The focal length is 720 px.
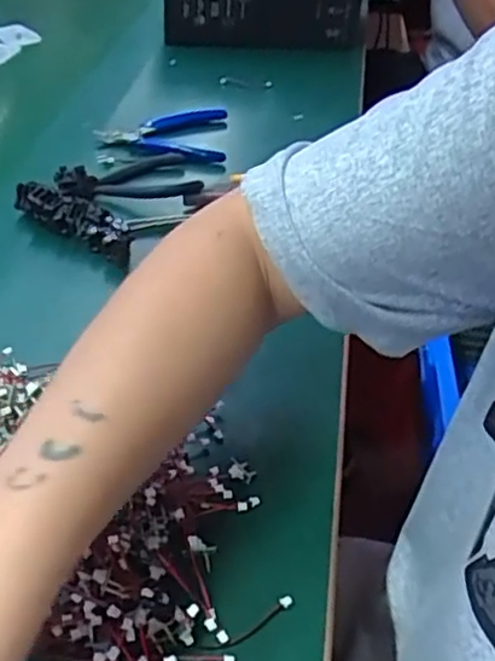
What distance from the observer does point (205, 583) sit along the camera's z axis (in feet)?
1.106

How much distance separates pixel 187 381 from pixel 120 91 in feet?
2.612

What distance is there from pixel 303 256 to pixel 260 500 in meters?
0.137

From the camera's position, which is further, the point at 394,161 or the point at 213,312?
the point at 213,312

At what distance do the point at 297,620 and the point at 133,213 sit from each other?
368 millimetres

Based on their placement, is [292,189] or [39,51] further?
[39,51]

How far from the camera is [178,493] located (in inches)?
14.38

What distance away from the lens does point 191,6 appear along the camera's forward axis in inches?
33.69

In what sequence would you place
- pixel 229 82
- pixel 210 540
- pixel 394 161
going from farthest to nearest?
1. pixel 229 82
2. pixel 210 540
3. pixel 394 161

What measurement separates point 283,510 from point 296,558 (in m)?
0.028

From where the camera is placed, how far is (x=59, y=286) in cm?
53.6

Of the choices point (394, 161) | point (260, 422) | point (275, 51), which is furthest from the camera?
point (275, 51)

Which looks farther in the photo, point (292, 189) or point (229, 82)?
point (229, 82)

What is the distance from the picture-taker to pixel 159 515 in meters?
0.354

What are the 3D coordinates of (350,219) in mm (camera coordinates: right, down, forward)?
(42, -45, 296)

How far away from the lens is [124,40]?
3.070 ft

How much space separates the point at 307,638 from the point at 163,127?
51.6 cm

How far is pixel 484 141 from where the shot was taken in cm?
25.6

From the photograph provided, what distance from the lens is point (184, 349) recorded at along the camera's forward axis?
31.1 cm

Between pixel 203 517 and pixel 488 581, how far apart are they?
139mm

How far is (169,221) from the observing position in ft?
1.877

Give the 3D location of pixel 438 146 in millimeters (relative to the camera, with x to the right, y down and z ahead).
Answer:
(70, -67, 268)

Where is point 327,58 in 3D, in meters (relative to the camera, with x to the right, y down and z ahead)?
(0.096, -0.327, 0.882)
